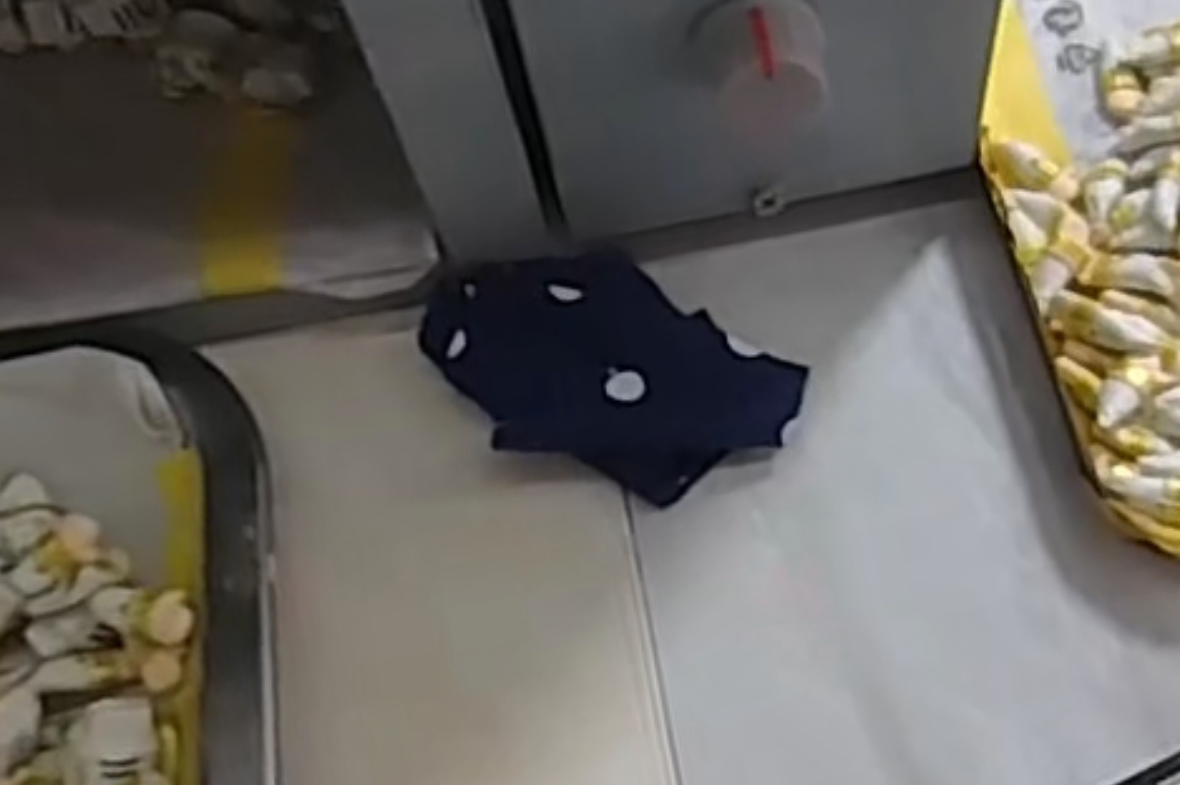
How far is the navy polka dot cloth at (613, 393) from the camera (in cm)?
29.9
